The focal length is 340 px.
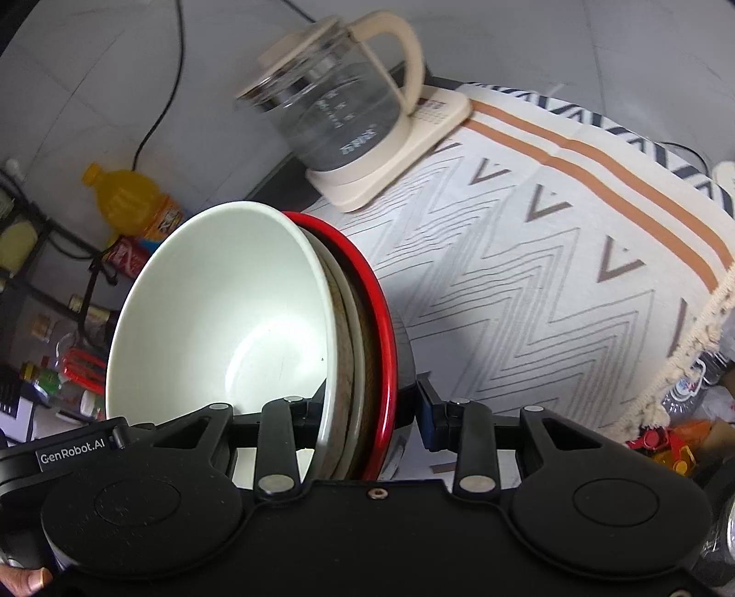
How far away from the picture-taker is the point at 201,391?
6.75 inches

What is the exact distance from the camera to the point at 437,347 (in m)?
0.271

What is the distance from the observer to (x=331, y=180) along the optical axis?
1.300 ft

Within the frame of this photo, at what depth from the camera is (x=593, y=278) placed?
223 millimetres

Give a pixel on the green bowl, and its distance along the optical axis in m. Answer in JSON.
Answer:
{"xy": [221, 322], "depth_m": 0.174}

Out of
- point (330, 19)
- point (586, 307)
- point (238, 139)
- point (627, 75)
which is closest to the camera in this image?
point (586, 307)

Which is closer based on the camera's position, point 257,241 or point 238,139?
point 257,241

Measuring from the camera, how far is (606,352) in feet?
0.650

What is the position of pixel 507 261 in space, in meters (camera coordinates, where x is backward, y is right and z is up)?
(-0.268, 0.109, 0.036)

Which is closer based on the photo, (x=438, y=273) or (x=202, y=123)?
(x=438, y=273)

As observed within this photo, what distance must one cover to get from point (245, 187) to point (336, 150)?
0.213m

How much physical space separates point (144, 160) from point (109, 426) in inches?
16.99

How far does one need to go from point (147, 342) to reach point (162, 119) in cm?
38.4

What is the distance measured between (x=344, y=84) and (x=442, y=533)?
363 mm

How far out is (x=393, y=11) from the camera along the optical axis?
1.279ft

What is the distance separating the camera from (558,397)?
205 mm

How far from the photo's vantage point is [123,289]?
440mm

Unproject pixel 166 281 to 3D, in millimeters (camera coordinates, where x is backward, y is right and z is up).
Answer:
(-153, -108, 12)
